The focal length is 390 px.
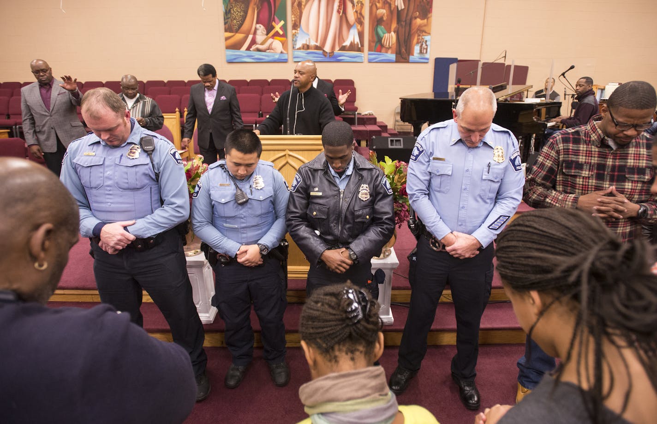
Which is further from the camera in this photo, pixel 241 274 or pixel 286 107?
pixel 286 107

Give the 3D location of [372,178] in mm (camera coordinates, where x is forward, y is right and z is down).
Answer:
(2221, 253, -192)

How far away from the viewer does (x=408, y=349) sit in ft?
7.68

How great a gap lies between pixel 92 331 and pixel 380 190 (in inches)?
66.6

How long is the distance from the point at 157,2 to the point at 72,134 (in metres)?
6.32

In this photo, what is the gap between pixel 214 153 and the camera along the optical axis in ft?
17.1

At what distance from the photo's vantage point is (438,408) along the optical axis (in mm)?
2293

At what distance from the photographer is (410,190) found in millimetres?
2178

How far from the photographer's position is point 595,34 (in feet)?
31.9

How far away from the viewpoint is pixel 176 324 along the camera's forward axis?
226cm

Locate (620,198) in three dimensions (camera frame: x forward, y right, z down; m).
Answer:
(1.91, 1.44, -0.07)

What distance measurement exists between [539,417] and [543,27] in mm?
11336

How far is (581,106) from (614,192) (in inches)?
200

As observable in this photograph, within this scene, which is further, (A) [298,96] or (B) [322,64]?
(B) [322,64]

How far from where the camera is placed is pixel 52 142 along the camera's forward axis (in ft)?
14.7

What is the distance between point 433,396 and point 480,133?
5.22ft

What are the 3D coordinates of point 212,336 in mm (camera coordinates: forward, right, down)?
(2840, -857, 918)

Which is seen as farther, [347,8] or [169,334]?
[347,8]

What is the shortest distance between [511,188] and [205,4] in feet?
30.7

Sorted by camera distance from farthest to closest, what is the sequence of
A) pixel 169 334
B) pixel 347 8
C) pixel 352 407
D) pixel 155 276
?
pixel 347 8 → pixel 169 334 → pixel 155 276 → pixel 352 407

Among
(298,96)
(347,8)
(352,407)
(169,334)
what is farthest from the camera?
(347,8)

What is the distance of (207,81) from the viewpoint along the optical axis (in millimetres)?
4777

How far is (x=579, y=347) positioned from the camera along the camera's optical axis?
753 mm
